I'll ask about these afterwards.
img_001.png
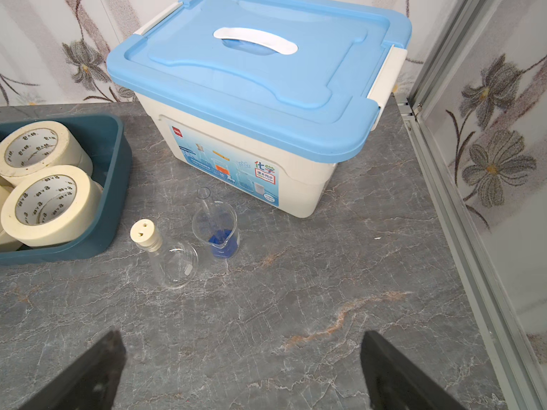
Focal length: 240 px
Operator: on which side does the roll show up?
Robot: left
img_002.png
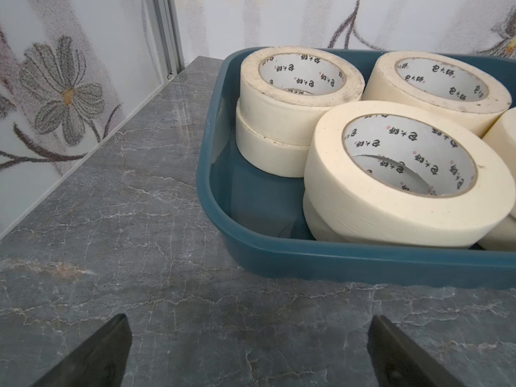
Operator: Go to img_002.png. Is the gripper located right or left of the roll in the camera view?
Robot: left
